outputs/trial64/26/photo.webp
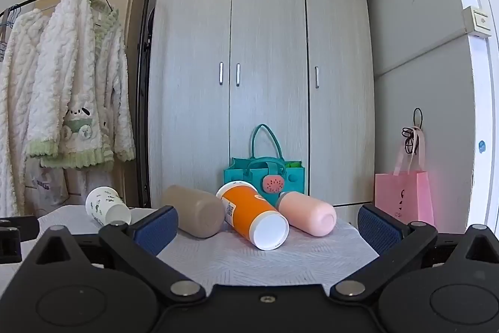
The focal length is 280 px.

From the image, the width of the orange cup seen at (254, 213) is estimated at sixty-six millimetres.
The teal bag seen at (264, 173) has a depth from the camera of nine hundred eighty-six millimetres.
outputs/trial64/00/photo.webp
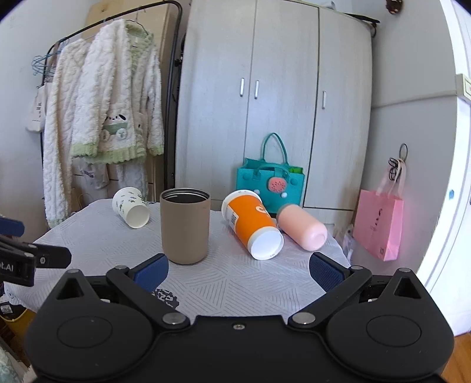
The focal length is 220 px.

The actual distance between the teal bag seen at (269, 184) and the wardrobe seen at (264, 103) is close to four hundred twenty-three millimetres.
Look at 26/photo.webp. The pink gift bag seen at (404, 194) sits nine hundred thirty-seven millimetres from the camera.
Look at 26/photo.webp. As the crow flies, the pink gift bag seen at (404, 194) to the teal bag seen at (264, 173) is five hundred twenty-seven millimetres.
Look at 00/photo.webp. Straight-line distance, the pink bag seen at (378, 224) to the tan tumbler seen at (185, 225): eight hundred seventy-two millimetres.
